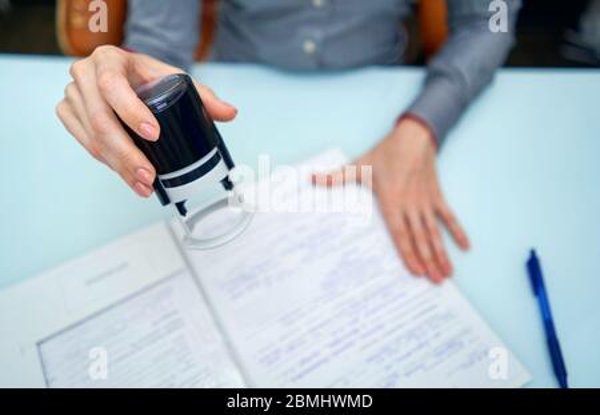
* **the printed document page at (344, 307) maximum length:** 29.8 cm.
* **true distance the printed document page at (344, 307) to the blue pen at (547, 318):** 16.3 cm.
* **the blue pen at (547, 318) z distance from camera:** 49.7 cm.
